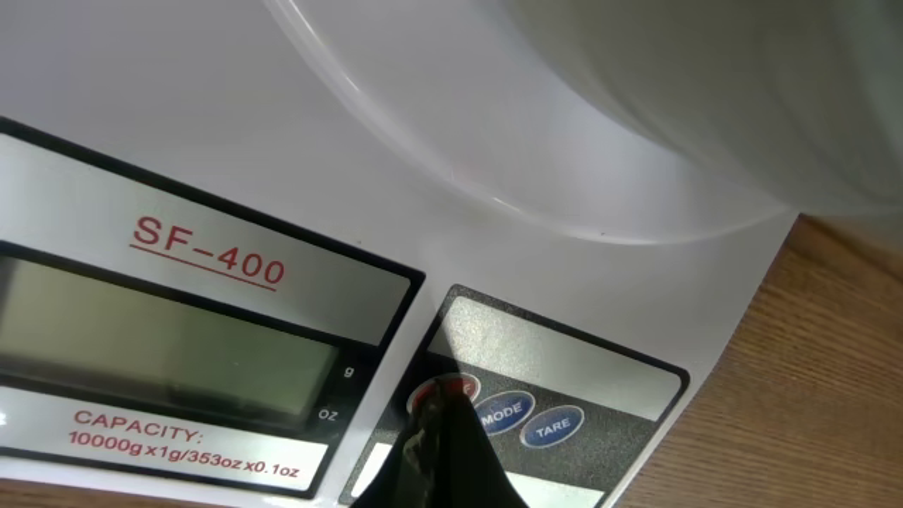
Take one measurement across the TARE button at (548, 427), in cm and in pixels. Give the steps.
Real size: about 1.6 cm
Opposite edges: (520, 439), (583, 414)
Apparent size = sqrt((583 - 520)^2 + (439 - 414)^2) = 68 px
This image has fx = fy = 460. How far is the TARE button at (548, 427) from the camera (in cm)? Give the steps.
Distance = focal length * real size / apparent size = 460 * 1.6 / 68 = 10.8 cm
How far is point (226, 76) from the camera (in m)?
0.06
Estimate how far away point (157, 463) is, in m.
0.08
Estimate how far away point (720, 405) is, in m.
0.15
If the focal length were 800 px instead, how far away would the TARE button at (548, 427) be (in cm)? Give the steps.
Distance = focal length * real size / apparent size = 800 * 1.6 / 68 = 18.8 cm
